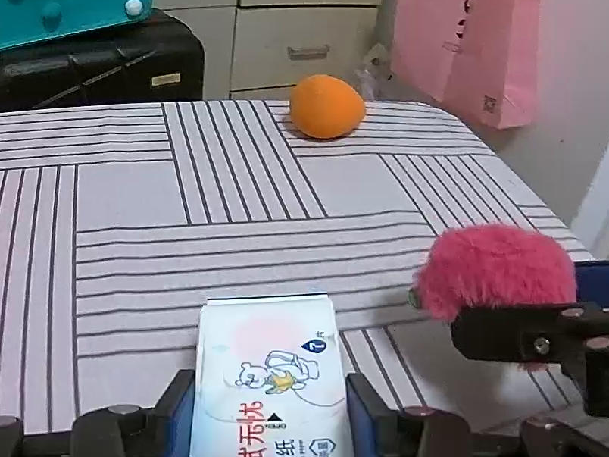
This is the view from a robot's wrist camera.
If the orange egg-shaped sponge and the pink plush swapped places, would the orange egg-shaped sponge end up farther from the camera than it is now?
no
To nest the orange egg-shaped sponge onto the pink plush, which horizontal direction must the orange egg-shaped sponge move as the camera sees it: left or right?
right
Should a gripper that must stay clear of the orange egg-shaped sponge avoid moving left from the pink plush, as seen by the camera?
yes
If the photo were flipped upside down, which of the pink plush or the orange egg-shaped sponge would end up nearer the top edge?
the pink plush
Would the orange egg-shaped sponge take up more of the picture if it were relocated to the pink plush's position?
yes
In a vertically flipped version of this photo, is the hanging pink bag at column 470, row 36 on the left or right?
right
